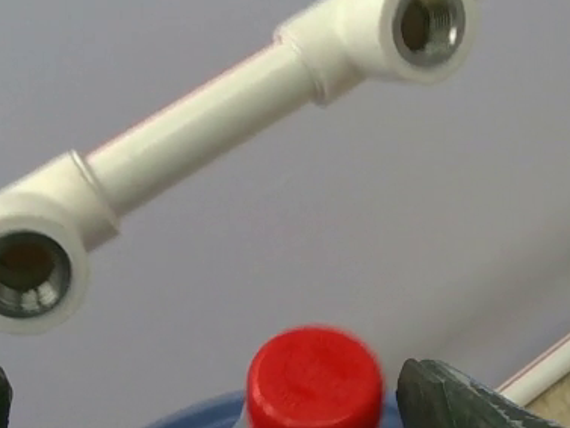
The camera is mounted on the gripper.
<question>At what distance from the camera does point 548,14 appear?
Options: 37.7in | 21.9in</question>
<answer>21.9in</answer>
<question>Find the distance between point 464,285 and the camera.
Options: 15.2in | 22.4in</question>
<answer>22.4in</answer>
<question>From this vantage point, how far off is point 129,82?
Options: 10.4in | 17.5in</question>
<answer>17.5in</answer>
